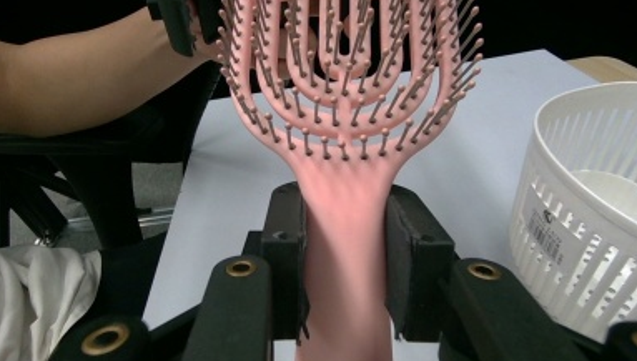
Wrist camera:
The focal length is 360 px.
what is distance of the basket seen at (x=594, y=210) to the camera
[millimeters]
174 mm
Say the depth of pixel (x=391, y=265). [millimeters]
83 mm
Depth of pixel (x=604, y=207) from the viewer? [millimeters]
169 mm
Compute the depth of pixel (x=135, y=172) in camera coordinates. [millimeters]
1416 mm
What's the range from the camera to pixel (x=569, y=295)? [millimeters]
209 mm
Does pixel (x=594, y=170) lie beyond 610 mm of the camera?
no
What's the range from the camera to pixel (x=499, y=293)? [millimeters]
63 mm
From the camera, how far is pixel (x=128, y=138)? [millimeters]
393 mm
